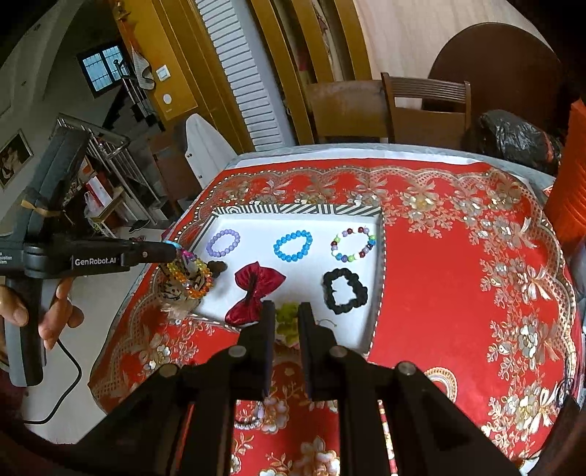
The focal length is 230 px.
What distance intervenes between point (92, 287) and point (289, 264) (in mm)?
2725

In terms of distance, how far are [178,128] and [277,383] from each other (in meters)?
1.096

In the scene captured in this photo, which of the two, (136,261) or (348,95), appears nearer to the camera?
(136,261)

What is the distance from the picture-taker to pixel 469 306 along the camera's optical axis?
21.5 cm

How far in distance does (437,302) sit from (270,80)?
1.214 meters

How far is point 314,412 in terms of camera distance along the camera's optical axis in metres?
0.201

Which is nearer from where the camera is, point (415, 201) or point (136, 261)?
point (136, 261)

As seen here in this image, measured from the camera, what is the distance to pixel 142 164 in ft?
6.577

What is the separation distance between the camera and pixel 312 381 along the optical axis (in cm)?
6.9

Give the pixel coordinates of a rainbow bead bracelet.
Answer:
(190, 275)

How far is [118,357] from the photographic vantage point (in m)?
0.309

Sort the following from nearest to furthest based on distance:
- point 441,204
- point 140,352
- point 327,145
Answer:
point 140,352, point 441,204, point 327,145

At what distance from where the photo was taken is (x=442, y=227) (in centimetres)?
30.6

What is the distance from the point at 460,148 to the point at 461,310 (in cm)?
84.8

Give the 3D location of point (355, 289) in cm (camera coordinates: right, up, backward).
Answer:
(9.5, -5.2, -28.2)

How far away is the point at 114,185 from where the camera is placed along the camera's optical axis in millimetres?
2094

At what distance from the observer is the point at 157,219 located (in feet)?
7.269

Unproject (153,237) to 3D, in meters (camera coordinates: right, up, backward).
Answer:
(-1.334, 0.138, -2.034)
